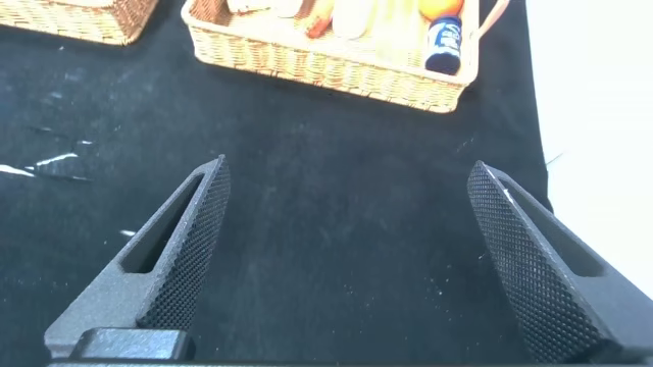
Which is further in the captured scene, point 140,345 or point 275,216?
point 275,216

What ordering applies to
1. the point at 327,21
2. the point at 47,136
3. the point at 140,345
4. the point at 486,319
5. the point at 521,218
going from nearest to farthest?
1. the point at 140,345
2. the point at 521,218
3. the point at 486,319
4. the point at 47,136
5. the point at 327,21

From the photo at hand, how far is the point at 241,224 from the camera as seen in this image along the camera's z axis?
388 millimetres

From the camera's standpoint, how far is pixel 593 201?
0.386m

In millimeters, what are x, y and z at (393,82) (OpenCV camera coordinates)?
(93, -140, 446)

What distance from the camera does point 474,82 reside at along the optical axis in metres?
0.504

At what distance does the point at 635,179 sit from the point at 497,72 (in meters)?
0.247

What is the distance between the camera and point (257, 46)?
1.450 feet

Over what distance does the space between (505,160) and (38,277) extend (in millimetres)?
574

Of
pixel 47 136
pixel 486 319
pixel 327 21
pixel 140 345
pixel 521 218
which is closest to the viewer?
pixel 140 345

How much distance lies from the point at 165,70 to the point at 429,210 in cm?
41.5

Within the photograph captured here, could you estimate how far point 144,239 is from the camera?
0.297 ft

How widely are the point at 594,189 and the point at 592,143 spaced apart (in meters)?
0.058

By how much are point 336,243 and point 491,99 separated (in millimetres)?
323

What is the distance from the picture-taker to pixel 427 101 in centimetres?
46.7

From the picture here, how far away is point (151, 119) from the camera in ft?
1.443

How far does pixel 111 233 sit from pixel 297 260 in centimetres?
21.3

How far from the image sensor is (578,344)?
75mm

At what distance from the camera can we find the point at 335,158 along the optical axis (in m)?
0.434

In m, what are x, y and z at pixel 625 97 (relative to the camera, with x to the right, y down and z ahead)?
(0.339, -0.100, 0.369)

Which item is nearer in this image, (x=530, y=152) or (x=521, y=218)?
(x=521, y=218)

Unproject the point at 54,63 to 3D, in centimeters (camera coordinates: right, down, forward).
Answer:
(-38.5, -17.5, 46.7)

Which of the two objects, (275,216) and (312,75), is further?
(312,75)
